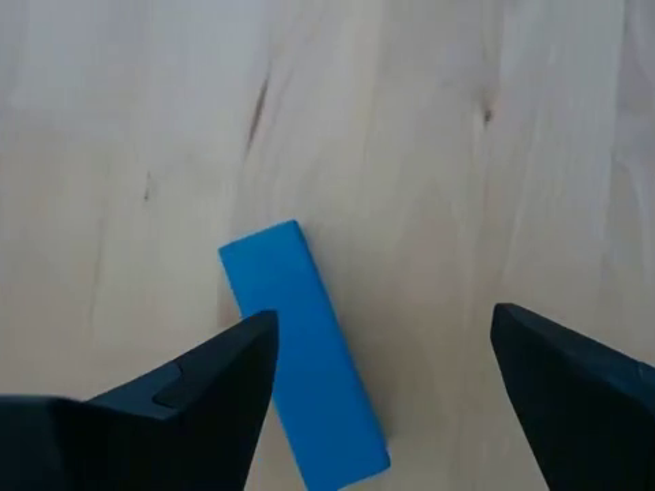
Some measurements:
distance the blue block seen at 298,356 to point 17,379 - 109mm
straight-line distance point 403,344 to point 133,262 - 107mm
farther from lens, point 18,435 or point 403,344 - Point 403,344
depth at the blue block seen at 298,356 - 151mm
